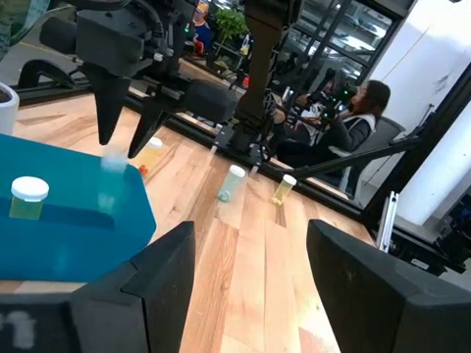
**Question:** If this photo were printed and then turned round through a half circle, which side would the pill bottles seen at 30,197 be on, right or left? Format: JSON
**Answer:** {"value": "right"}

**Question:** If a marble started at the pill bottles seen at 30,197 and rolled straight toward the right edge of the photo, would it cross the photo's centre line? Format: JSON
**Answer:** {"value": "yes"}

